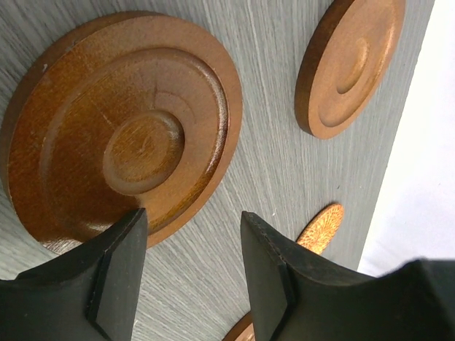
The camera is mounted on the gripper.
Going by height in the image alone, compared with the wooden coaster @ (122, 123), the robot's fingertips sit lower.
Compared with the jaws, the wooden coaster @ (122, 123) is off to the left.
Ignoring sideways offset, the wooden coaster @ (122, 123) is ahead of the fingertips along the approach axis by 0.4 inches.
